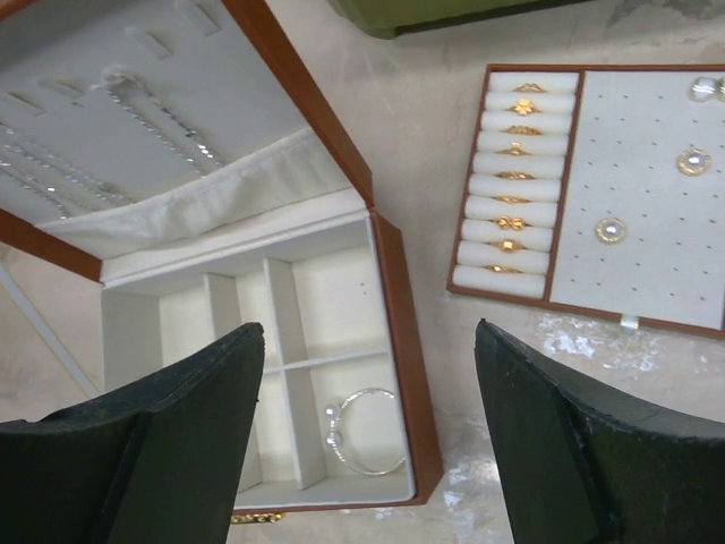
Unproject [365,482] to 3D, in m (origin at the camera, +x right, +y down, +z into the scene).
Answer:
(-0.004, 0.134, 0.292)

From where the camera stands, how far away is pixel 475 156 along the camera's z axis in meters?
0.294

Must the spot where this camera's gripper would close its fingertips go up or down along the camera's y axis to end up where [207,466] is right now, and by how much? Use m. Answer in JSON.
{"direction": "down", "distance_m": 0.024}

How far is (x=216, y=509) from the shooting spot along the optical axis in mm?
106

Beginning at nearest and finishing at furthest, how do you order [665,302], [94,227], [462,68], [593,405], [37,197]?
1. [593,405]
2. [665,302]
3. [37,197]
4. [94,227]
5. [462,68]

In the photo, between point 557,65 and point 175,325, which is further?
point 175,325

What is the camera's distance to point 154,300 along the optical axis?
1.260 ft

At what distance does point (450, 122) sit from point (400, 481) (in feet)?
0.817

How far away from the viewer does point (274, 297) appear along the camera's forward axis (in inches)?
12.40

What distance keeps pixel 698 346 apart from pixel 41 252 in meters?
0.422

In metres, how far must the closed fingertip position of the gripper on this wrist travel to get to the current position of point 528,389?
0.062

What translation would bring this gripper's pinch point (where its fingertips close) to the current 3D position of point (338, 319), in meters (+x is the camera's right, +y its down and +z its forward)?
(-0.023, 0.012, 0.180)

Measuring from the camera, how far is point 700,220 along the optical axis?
245mm

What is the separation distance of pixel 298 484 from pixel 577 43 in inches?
13.86

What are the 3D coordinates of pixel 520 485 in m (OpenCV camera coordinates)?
(0.036, 0.049, 0.105)

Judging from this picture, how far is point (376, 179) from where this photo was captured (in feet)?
1.114

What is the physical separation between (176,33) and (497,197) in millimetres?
198

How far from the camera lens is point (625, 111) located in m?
0.266

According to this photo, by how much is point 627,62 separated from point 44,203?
38.5cm

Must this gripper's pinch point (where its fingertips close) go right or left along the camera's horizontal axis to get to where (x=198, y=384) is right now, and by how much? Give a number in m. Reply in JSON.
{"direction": "left", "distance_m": 0.035}

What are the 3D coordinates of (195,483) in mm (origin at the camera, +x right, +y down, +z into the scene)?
(-37, 43, 93)

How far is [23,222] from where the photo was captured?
0.285m

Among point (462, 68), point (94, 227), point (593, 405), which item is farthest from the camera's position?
point (462, 68)

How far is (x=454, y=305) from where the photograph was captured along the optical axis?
308 millimetres

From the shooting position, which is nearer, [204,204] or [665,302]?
[665,302]

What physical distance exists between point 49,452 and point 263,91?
0.635 ft

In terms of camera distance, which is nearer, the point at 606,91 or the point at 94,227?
the point at 606,91
